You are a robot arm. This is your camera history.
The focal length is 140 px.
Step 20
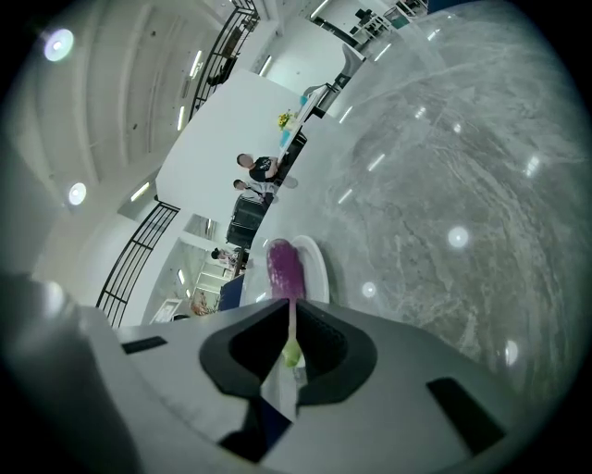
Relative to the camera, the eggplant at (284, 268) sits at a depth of 7.3 in.
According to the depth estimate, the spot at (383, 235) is 4.3 in from the camera.
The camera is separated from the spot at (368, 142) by 6.2 in.
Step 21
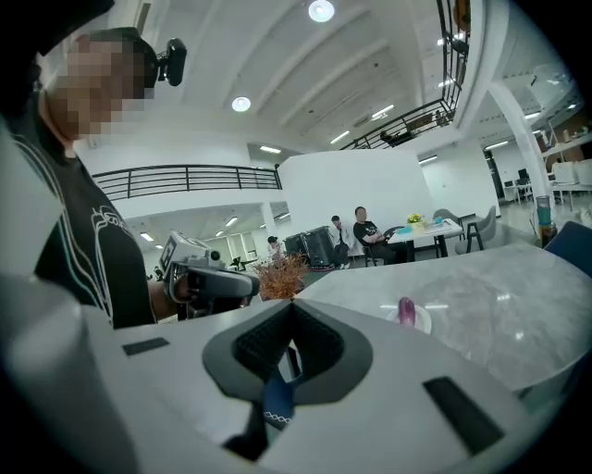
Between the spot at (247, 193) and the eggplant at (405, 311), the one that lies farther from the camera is the spot at (247, 193).
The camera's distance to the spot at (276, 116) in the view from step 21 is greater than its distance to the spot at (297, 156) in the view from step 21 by 34.8 in.
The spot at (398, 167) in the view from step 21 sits 94.6 in from the camera.
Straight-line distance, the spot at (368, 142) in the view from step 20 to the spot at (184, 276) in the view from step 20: 257.9 in.
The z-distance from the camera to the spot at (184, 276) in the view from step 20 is 180.4 in.
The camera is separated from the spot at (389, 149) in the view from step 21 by 95.7 in.
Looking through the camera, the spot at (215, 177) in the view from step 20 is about 121.0 in away.
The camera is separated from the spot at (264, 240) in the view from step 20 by 21.3 in.
